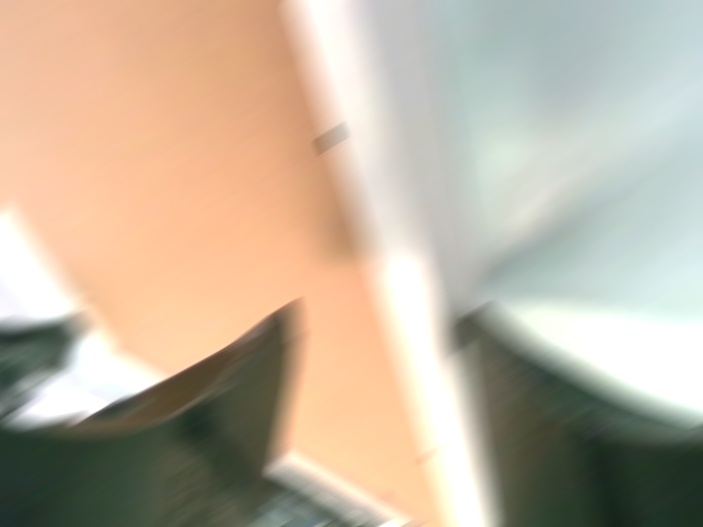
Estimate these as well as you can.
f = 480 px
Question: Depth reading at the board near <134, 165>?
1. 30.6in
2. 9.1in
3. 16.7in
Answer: 2

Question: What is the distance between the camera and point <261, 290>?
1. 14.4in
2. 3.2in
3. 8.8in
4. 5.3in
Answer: 3

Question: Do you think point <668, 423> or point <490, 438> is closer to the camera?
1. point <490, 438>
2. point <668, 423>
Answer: 2

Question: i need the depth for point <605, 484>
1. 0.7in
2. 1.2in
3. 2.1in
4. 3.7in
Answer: 3

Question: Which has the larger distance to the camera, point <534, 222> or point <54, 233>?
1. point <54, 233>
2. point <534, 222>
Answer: 1

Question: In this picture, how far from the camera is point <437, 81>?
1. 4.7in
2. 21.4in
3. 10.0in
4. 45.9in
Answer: 1

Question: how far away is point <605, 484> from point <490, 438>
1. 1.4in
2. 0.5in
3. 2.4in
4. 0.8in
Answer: 3

